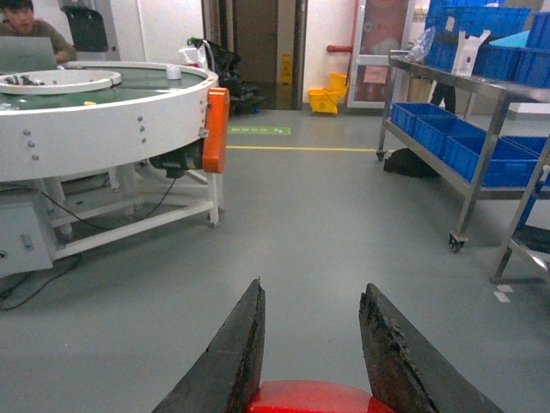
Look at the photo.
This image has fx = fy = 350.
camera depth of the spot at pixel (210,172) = 1.800 m
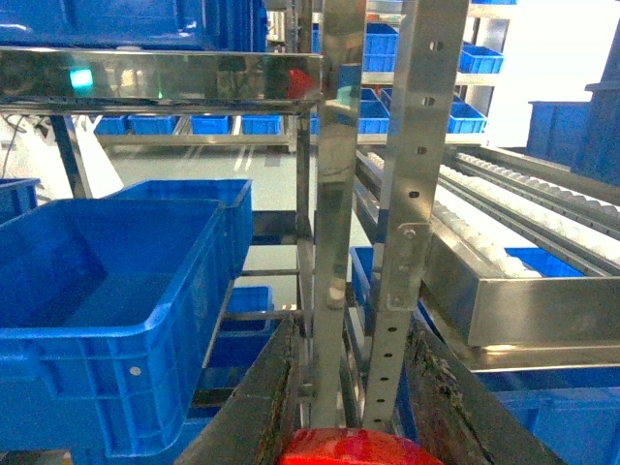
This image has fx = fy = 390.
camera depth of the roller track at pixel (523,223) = 0.656 m
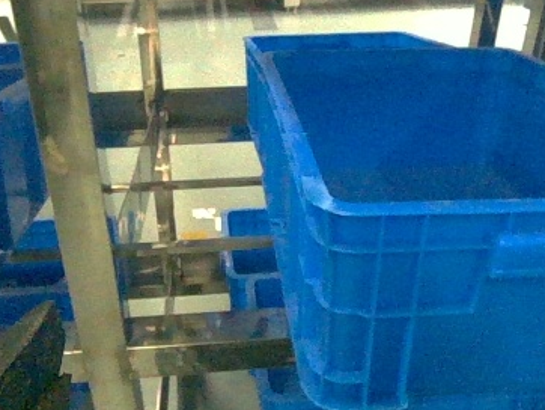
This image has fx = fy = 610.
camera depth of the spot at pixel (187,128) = 1.208 m
